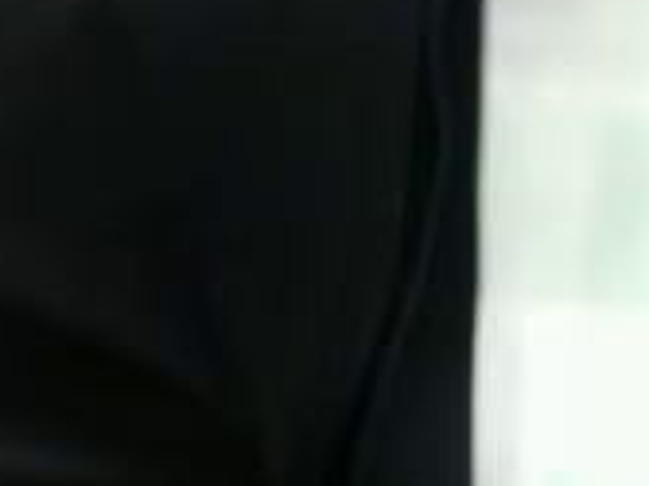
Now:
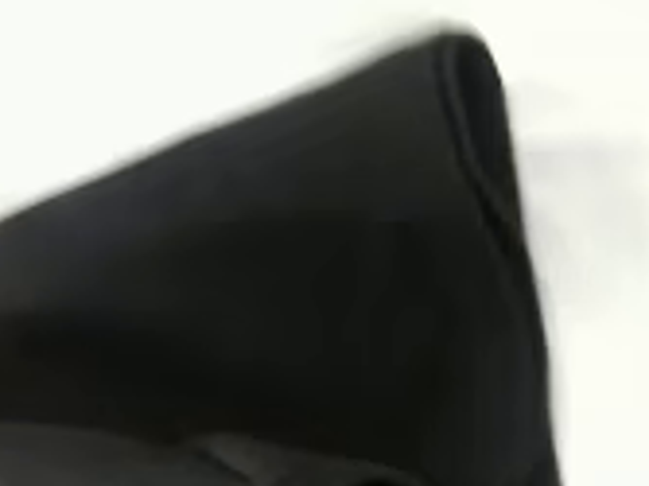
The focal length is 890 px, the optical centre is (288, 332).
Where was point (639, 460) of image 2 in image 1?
[543, 360]
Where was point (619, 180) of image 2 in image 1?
[573, 101]
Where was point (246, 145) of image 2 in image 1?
out of view
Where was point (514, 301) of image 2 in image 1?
[442, 205]
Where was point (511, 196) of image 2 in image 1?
[454, 100]
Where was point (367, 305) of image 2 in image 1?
[280, 196]
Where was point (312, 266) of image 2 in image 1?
[218, 148]
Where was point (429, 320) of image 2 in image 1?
[349, 217]
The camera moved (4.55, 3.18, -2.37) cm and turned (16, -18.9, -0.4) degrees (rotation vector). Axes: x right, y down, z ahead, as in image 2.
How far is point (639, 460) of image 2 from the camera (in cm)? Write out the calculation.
Match in image 1: (543, 360)
Lens distortion: small
Corrected for the turn = (543, 360) rotated by (-16, 18.9, 0.4) degrees = (936, 653)
Disparity in x = 936 − 639 = 297 px
Pixels from centre = 936 − 288 = 648 px
Depth = (focal length × move right − pixels from centre × move ahead) ÷ disparity = (890 × 4.55 − 648 × (-2.37)) ÷ 297 = (4049.5 − (-1535.76)) ÷ 297 = 5585.26 ÷ 297 = 18.8 cm
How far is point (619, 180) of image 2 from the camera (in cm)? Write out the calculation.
Match in image 1: (573, 101)
Lens distortion: small
Corrected for the turn = (573, 101) rotated by (-16, 18.9, 0.4) degrees = (934, 342)
Disparity in x = 934 − 619 = 315 px
Pixels from centre = 934 − 288 = 646 px
Depth = (focal length × move right − pixels from centre × move ahead) ÷ disparity = (890 × 4.55 − 646 × (-2.37)) ÷ 315 = (4049.5 − (-1531.02)) ÷ 315 = 5580.52 ÷ 315 = 17.7 cm
